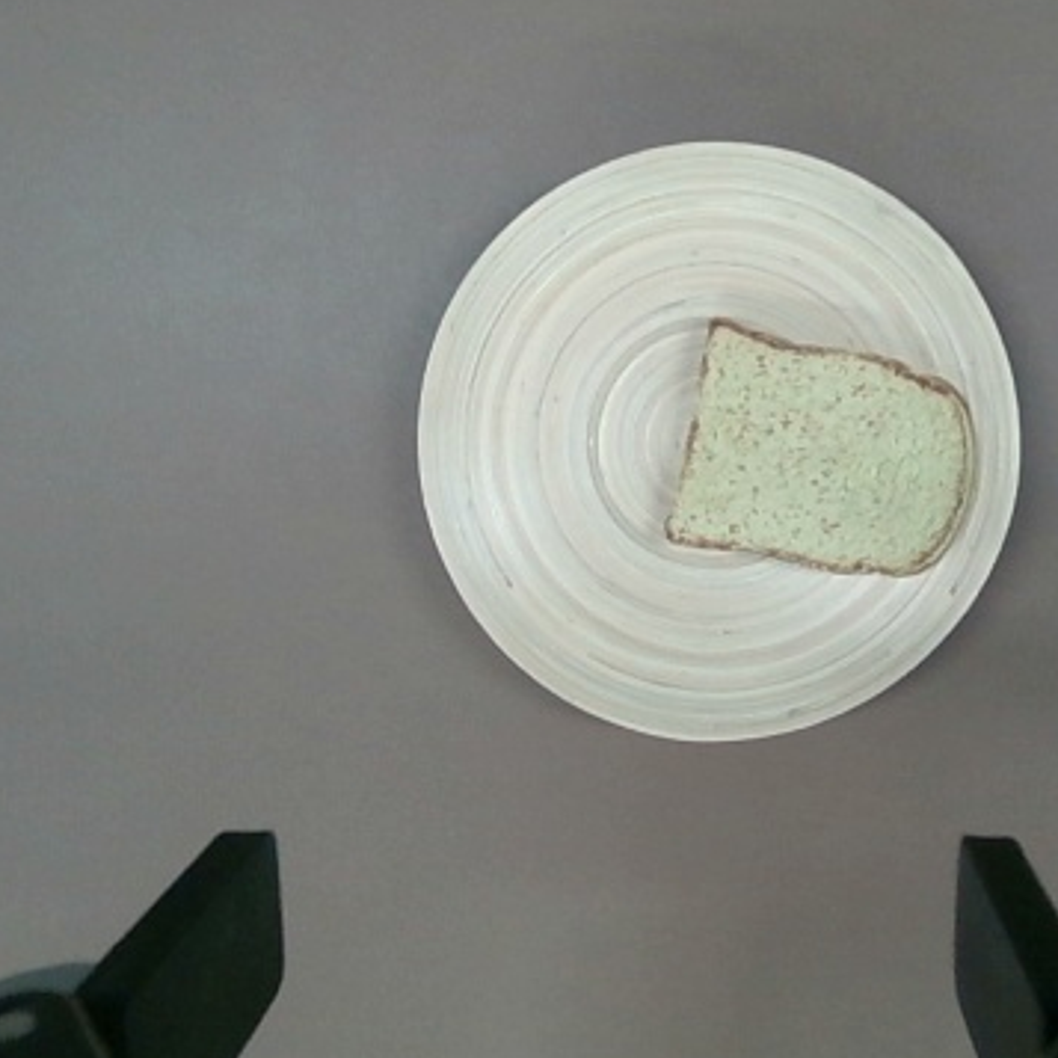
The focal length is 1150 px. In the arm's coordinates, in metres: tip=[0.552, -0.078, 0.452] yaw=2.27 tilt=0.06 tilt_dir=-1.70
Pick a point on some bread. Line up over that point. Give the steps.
Bread: at (831, 457)
Where the gripper would land: (706, 551)
Error right in the image ≈ 0.064 m
Error up in the image ≈ 0.048 m
Image right, in the arm's axes = (cos(yaw), sin(yaw)) = (cos(2.27), sin(2.27)) = (-0.644, 0.765)
Image up, in the arm's axes = (-sin(yaw), cos(yaw)) = (-0.765, -0.644)
Move = error right · image right + error up · image up = 0.064 · (-0.644, 0.765) + 0.048 · (-0.765, -0.644) = (-0.078, 0.018) m
New position = tip + move = (0.552, -0.078) + (-0.078, 0.018) = (0.474, -0.060) m
Distance to move = √((-0.078)² + 0.018²) = 0.080 m
Lined up already (within 0.02 m)? 0.080 ≥ 0.02, so no
